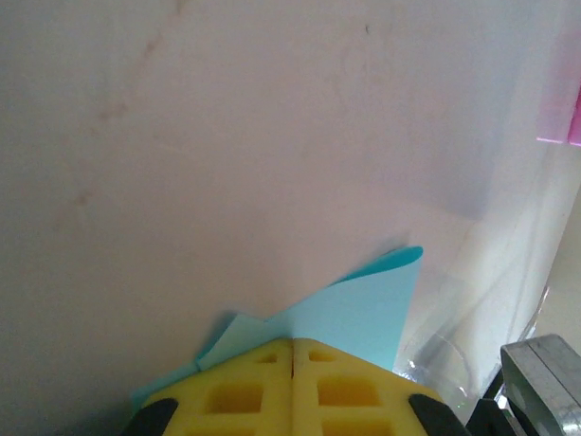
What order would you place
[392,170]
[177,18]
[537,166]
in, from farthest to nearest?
[537,166]
[392,170]
[177,18]

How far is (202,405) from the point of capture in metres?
0.063

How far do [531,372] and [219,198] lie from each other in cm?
14.3

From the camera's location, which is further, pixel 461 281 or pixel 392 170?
pixel 461 281

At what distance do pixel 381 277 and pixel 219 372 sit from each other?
0.209ft

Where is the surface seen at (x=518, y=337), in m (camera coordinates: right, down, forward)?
(0.311, 0.163, 0.506)

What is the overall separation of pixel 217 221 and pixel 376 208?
5.5cm

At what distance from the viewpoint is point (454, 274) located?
0.597ft

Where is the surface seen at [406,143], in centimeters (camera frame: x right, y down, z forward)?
(3.3, -2.1, 10.7)

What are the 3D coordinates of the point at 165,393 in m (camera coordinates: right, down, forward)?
(-0.022, 0.031, 0.066)

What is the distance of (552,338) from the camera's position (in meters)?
0.151

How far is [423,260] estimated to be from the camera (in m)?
0.145

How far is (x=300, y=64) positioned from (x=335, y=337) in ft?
0.252

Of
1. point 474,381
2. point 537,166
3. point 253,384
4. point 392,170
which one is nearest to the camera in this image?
point 253,384

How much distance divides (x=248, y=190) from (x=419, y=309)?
0.119 meters

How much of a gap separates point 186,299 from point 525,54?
0.174 metres

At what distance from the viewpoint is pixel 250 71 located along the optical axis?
2.40 inches

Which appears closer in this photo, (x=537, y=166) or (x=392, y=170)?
(x=392, y=170)

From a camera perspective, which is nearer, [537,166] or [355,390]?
[355,390]

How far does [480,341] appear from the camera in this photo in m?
0.290

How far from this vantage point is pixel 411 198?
0.120 metres

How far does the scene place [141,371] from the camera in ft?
0.208

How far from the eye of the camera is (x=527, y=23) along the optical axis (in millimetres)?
150
